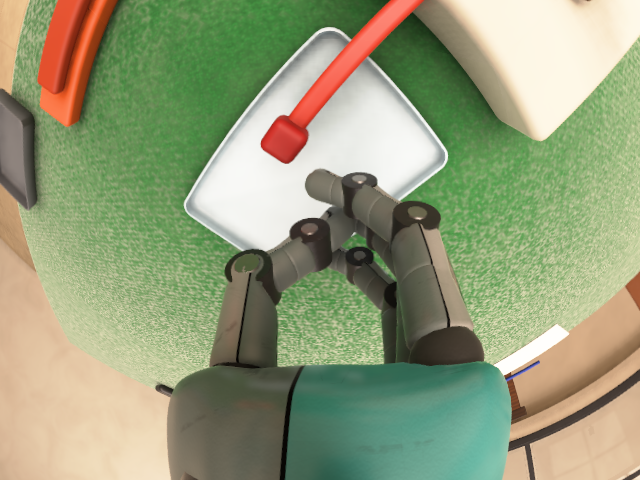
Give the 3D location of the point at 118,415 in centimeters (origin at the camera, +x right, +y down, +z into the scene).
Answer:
(-203.0, 176.8, 157.1)

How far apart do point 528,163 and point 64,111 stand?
1.185 feet

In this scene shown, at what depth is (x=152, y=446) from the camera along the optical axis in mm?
1598

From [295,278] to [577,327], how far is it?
8.128 feet

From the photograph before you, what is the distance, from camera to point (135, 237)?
209 millimetres

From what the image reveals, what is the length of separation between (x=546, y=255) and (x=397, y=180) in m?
0.22

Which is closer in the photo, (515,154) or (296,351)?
(515,154)

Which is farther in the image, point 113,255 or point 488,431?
point 113,255

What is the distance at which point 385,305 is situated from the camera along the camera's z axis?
0.316 ft

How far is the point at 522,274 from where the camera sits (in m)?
0.23

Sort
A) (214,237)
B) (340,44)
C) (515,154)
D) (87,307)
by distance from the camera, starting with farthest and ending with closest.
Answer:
(87,307), (214,237), (515,154), (340,44)

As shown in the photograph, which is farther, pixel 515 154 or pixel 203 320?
pixel 203 320

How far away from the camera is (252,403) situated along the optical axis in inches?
1.23

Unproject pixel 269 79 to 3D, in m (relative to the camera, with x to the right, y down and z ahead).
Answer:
(-0.029, -0.093, 0.127)

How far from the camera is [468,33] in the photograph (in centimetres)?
7.1

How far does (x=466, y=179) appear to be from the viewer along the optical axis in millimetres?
163

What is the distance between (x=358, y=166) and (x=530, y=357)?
2.070 feet

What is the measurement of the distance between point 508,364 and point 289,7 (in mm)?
687

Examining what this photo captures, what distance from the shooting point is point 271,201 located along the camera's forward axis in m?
0.18

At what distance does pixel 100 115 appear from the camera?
13.0 centimetres

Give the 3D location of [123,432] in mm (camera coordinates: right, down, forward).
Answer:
(-1958, 1919, 1489)

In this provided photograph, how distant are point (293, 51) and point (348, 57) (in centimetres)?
4.9

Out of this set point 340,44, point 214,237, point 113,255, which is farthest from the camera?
point 113,255
